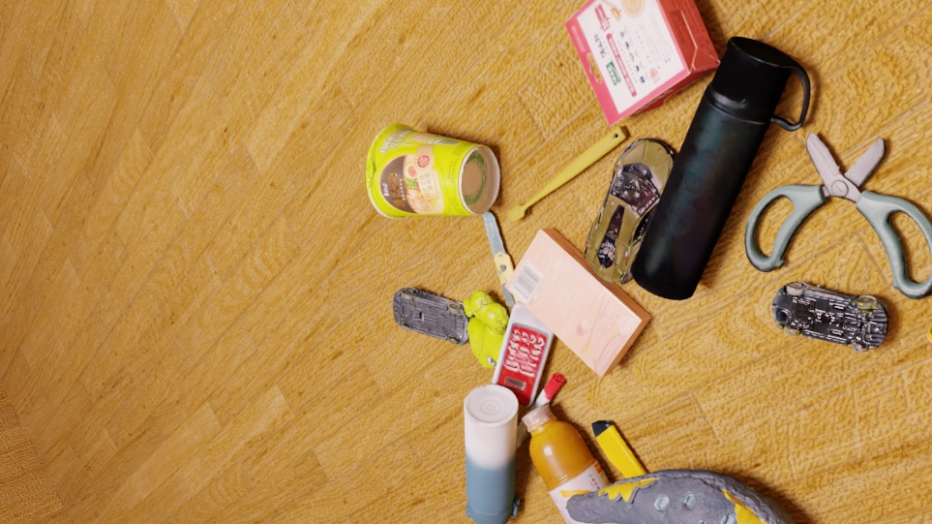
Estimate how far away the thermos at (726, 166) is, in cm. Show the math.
Edge pixels: (781, 50), (664, 298)
Physical size parallel to the image plane ≈ 25.0 cm
Size in the image = √((781 − 664)² + (298 − 50)²) = 274 px
Focal length ≈ 890 px
Distance from the camera = focal length × physical size ÷ size in the image = 890 × 25.0 ÷ 274 = 81.2 cm
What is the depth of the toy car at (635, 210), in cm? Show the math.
Edge pixels: (654, 139), (602, 278)
Physical size parallel to the image plane ≈ 15.0 cm
Size in the image = √((654 − 602)² + (278 − 139)²) = 148 px
Distance from the camera = focal length × physical size ÷ size in the image = 890 × 15.0 ÷ 148 = 90.2 cm
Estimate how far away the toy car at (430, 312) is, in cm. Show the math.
Edge pixels: (392, 302), (467, 325)
Physical size parallel to the image plane ≈ 10.0 cm
Size in the image = √((467 − 392)² + (325 − 302)²) = 78 px
Distance from the camera = focal length × physical size ÷ size in the image = 890 × 10.0 ÷ 78 = 114.1 cm
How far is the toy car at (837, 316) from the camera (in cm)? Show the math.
Edge pixels: (771, 305), (888, 328)
Physical size parallel to the image plane ≈ 10.7 cm
Size in the image = √((888 − 771)² + (328 − 305)²) = 119 px
Distance from the camera = focal length × physical size ÷ size in the image = 890 × 10.7 ÷ 119 = 80.0 cm
